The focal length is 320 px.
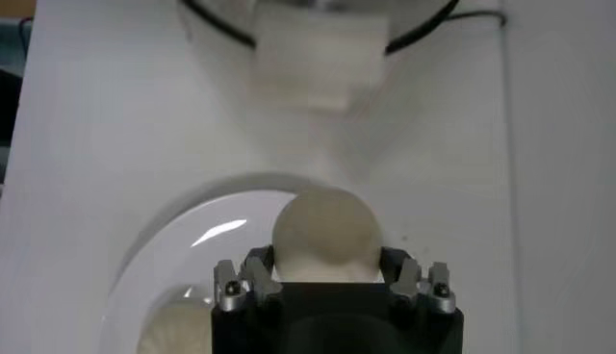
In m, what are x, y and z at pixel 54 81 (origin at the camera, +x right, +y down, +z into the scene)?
(-0.287, -0.108, 0.349)

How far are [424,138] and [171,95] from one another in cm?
31.1

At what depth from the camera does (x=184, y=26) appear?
1.234 ft

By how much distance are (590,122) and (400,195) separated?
0.201m

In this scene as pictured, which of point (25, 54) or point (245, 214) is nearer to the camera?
point (245, 214)

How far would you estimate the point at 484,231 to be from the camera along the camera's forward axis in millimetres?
392

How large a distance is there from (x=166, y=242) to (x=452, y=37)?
441mm

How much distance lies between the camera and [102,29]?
0.364 m

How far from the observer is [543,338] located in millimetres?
350

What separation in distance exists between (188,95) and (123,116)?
74 mm

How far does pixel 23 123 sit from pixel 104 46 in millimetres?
120

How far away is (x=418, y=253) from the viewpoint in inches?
14.86

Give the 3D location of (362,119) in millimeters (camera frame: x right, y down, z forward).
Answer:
(63, -73, 391)

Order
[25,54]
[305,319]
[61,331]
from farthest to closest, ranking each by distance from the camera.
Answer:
[25,54], [61,331], [305,319]

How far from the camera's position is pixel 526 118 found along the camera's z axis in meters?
0.395

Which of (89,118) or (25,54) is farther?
(25,54)

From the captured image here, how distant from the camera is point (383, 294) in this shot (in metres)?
0.155

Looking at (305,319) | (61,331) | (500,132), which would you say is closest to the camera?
(305,319)

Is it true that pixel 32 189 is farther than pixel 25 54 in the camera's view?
No

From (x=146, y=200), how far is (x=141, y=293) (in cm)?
9.7

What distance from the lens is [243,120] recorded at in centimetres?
37.1

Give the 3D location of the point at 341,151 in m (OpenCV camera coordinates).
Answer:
(0.036, -0.032, 0.382)

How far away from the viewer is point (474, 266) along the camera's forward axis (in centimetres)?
38.4
